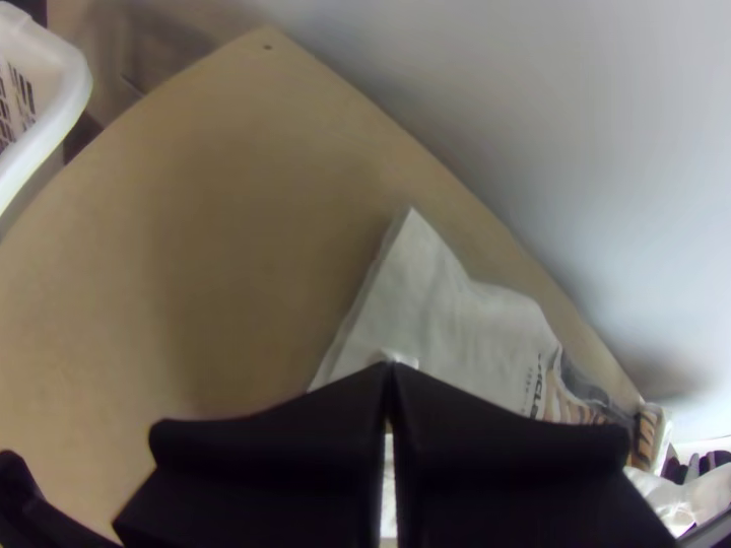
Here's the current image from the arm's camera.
How far does the spot at pixel (345, 312) sit from the spot at pixel (226, 299) in centimeters?
Answer:
Best guess: 7.1 centimeters.
Is the spot at pixel (345, 312) or the spot at pixel (167, 23) the nearer one?
Answer:
Going with the spot at pixel (345, 312).
Depth comparison between the spot at pixel (226, 299) and the spot at pixel (307, 225): which is farther?
Answer:
Probably the spot at pixel (307, 225).
When you look at this photo, can you tell me which of the two, the spot at pixel (637, 367) or the spot at pixel (317, 358), is positioned farther away from the camera that took it?
Answer:
I think the spot at pixel (637, 367).
